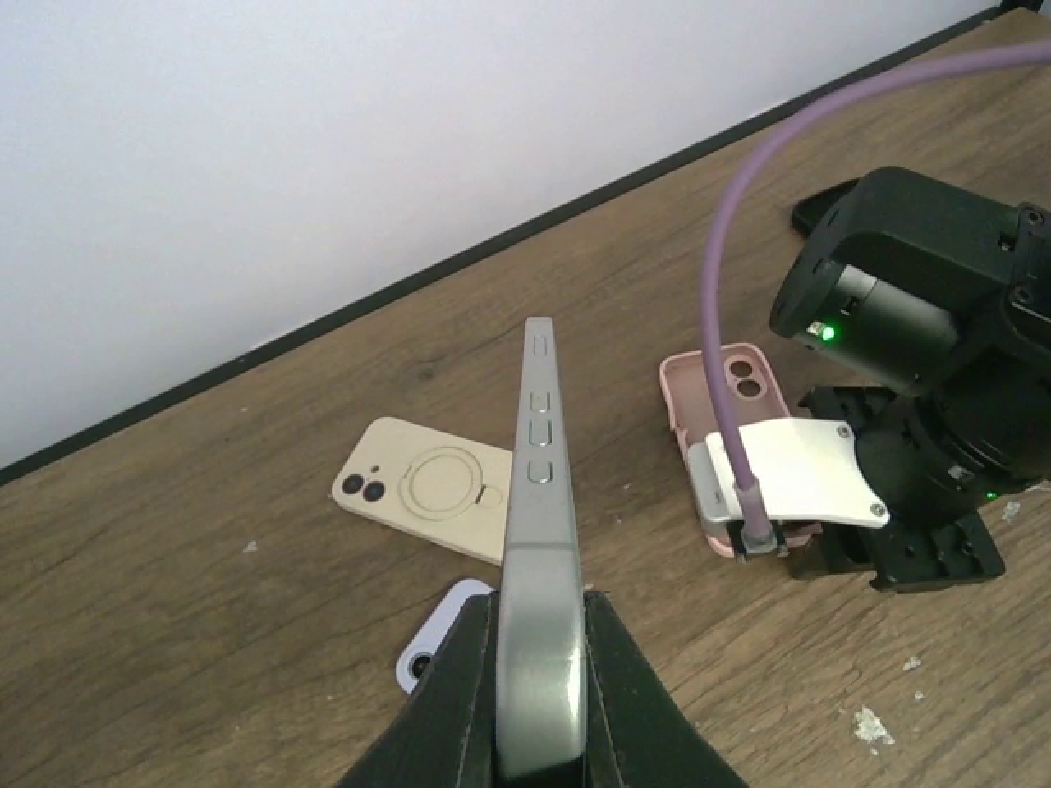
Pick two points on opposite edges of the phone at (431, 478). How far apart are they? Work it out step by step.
True span ≈ 7.5 cm
Opposite edges: (413, 533), (446, 434)
Span in pixels = √((446 - 413)² + (533 - 434)²) = 104 px
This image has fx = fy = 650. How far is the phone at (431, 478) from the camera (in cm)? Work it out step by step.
Distance from the camera = focal length · true span / span in pixels = 650 · 7.5 / 104 = 46.9 cm
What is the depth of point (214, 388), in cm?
54.1
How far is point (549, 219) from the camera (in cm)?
61.6
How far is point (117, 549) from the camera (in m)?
0.47
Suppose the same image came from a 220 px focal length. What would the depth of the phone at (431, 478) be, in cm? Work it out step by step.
Distance from the camera = focal length · true span / span in pixels = 220 · 7.5 / 104 = 15.9 cm
